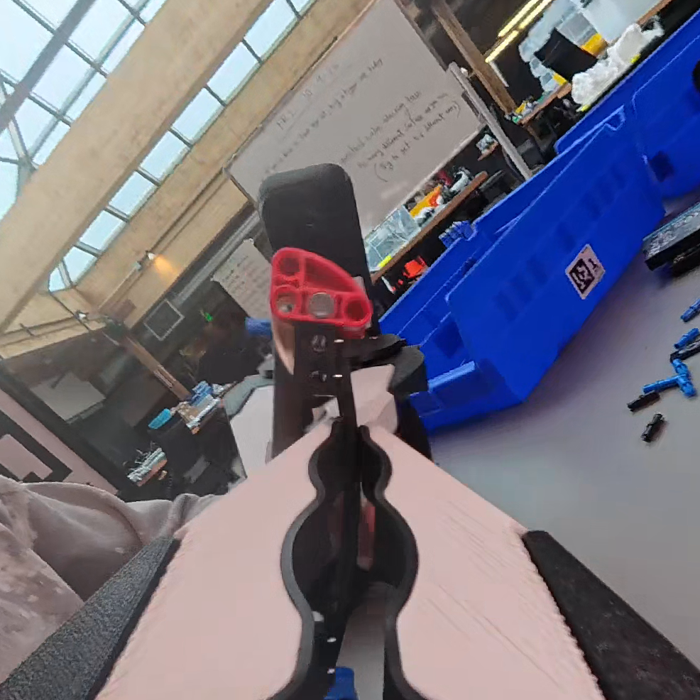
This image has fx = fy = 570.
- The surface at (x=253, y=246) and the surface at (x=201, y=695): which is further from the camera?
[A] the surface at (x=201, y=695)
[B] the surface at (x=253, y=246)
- B
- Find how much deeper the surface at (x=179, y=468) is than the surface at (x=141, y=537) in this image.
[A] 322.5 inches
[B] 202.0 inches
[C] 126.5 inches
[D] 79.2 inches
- C
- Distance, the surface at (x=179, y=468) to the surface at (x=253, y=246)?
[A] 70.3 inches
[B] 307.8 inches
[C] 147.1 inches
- A
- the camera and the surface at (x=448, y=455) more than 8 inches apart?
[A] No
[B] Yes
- B
